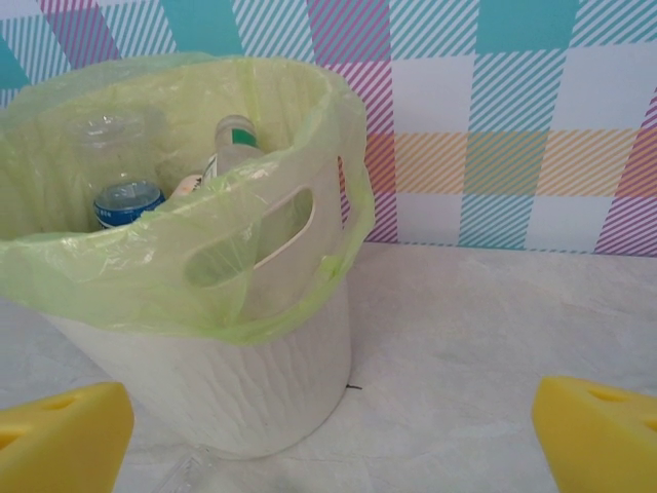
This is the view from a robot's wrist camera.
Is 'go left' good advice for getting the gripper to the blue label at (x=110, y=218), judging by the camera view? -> Yes.
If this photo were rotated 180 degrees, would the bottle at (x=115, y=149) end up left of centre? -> No.
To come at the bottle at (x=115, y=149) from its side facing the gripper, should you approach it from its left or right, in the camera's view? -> Right.
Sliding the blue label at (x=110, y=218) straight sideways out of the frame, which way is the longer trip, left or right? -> Right.
